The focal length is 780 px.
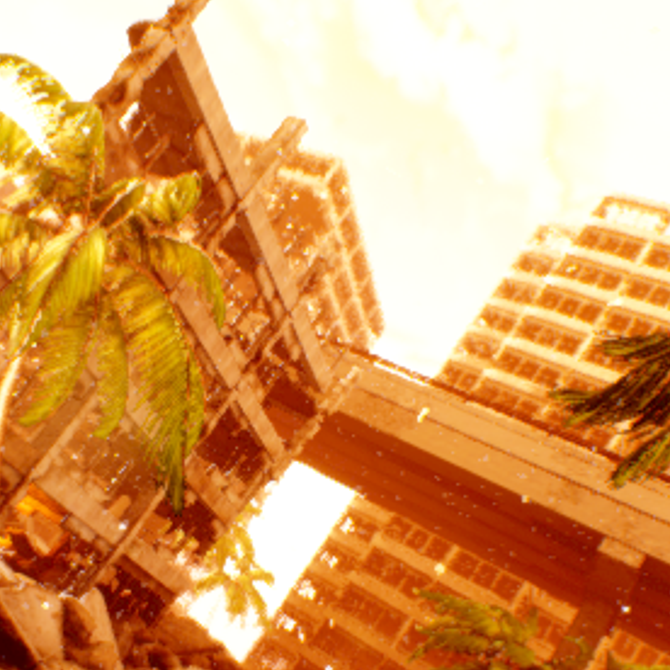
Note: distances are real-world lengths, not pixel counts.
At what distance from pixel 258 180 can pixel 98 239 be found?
12.2 metres

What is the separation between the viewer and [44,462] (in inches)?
714

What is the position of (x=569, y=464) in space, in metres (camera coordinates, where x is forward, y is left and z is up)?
(35.17, -9.91, -5.87)

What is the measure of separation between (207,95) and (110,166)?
327 cm

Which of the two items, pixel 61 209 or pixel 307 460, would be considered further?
pixel 307 460

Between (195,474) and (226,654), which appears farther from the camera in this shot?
(226,654)

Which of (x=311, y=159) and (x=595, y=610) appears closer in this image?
(x=595, y=610)

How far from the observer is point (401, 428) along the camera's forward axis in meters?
38.1

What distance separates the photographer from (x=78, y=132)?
992 centimetres

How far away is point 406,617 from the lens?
4977cm

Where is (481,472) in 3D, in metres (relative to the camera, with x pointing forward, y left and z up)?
(36.10, -6.45, -6.41)

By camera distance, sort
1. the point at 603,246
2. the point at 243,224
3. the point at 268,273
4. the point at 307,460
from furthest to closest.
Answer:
1. the point at 603,246
2. the point at 307,460
3. the point at 268,273
4. the point at 243,224

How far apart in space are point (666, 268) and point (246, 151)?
3699 cm

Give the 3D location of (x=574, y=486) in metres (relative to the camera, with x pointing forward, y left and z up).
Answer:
(34.68, -10.03, -6.73)

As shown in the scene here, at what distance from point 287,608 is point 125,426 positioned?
40457 mm

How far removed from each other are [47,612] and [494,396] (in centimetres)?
4797

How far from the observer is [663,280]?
199 ft

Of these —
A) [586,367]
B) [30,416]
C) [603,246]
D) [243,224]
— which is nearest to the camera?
[30,416]

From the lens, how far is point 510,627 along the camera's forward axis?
28.0m

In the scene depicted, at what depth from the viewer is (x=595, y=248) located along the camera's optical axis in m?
63.7

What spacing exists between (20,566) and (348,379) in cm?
1469

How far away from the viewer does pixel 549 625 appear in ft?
173

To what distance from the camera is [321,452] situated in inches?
1844
